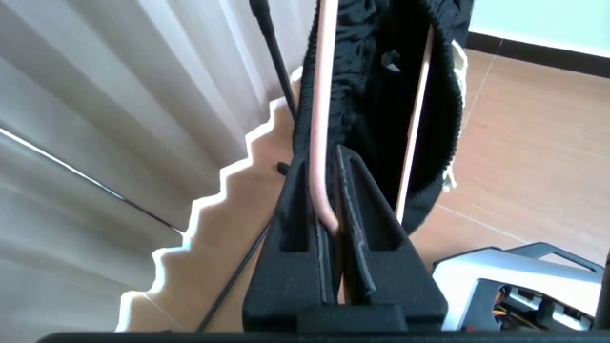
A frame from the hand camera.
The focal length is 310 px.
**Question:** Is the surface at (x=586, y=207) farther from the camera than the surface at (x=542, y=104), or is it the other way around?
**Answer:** surface at (x=542, y=104)

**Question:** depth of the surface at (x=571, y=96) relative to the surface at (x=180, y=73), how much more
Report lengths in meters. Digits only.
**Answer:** 0.25

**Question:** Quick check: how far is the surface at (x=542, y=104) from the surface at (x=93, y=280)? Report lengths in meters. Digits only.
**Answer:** 1.79

